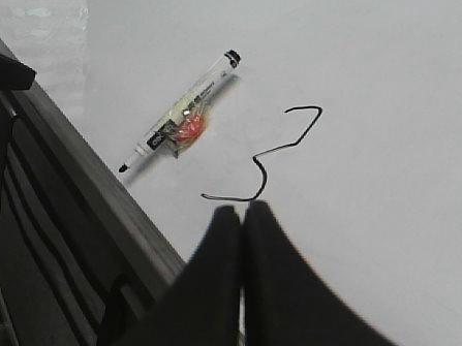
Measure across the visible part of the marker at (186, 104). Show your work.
Physical size ≈ 13.7 cm
Edges: (120, 171), (237, 54)
Size in pixels = √((237 − 120)² + (171 − 54)²) = 165 px
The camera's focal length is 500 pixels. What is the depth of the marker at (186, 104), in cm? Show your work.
Depth = focal length × physical size / size in pixels = 500 × 13.7 / 165 = 41.5 cm
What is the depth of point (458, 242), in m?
0.283
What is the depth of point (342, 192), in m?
0.333
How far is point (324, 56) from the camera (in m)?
0.418
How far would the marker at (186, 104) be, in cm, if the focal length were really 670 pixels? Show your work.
Depth = focal length × physical size / size in pixels = 670 × 13.7 / 165 = 55.6 cm
